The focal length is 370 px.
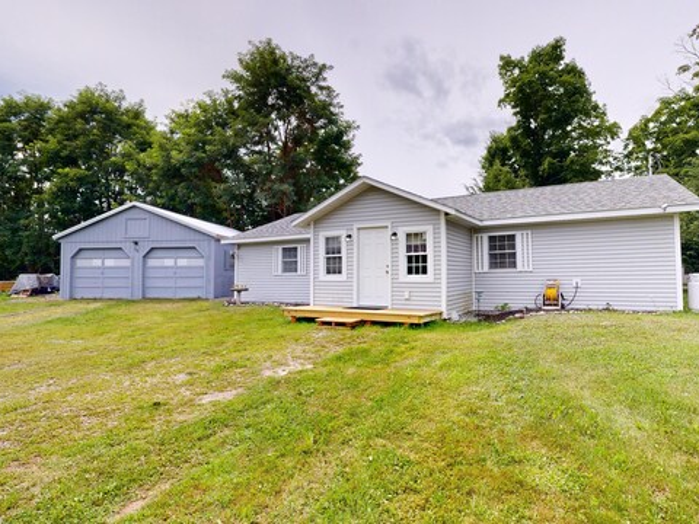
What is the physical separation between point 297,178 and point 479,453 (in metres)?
22.8

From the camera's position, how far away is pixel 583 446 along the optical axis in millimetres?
2710

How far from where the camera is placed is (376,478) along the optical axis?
2.62m

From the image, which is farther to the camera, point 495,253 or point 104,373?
point 495,253

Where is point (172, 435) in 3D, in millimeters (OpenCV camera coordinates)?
(-1549, 1551, 3501)

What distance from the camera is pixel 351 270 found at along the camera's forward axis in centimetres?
968

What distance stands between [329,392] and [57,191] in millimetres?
29020

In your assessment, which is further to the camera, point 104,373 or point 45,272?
point 45,272

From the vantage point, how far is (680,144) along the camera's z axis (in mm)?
17973

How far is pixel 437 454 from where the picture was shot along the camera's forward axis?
281 centimetres

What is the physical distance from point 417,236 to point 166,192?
2128 centimetres

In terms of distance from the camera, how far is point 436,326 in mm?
7752

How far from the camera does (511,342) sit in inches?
222

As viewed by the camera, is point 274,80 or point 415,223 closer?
point 415,223

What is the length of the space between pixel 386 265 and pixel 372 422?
595 cm

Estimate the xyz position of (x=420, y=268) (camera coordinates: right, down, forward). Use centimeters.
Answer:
(172, 16, 876)

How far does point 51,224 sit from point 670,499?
3251cm

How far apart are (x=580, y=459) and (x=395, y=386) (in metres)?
2.05

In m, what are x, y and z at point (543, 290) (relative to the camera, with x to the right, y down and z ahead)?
(5.08, 0.74, 9.27)

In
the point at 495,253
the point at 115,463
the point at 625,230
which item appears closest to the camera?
the point at 115,463

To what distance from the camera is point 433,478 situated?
256cm

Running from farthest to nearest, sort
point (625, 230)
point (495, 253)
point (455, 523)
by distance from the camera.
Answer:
point (495, 253) → point (625, 230) → point (455, 523)

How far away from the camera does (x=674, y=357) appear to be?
4446 millimetres
